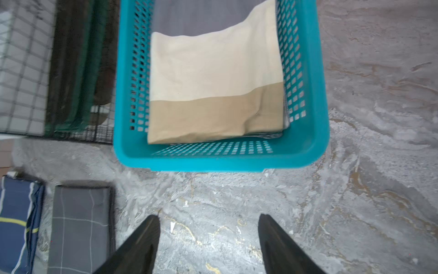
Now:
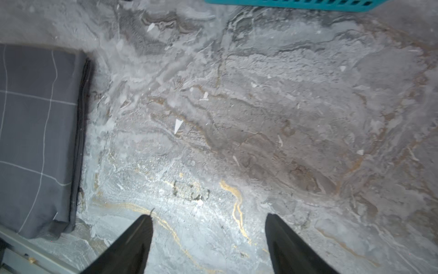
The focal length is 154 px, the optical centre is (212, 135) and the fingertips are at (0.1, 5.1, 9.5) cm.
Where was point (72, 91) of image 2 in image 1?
[104, 214]
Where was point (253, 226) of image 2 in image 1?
out of view
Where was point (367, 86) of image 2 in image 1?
[284, 185]
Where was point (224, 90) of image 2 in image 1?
[197, 198]
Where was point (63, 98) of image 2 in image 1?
[100, 220]
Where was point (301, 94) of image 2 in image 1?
[245, 195]
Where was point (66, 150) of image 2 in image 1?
[105, 255]
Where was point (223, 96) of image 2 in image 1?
[197, 202]
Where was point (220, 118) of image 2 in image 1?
[198, 218]
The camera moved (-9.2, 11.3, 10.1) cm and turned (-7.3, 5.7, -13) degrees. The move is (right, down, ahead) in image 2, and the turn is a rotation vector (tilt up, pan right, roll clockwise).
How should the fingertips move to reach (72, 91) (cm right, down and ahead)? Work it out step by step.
Same point in image 1: (104, 214)
Lens distortion: small, but non-square pixels can throw off triangulation
Depth ≈ 20.9 cm
Right of the camera ≈ -19.2 cm
Down from the camera ≈ -5.6 cm
From the fingertips = (right, down, depth) − fingertips = (-19.2, -5.6, 20.9) − (0.1, 5.1, 9.5) = (-19.3, -10.7, 11.4) cm
If I closed now, would that point be between the fingertips? no
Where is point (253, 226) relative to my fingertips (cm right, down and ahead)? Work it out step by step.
Same point in image 1: out of view, so can't triangulate
Depth ≈ 17.8 cm
Right of the camera ≈ 4.7 cm
Down from the camera ≈ 9.8 cm
From the fingertips = (right, down, depth) − fingertips = (4.7, 9.8, 17.8) − (0.1, 5.1, 9.5) = (4.6, 4.7, 8.3) cm
If I closed now, would that point be between the fingertips? no
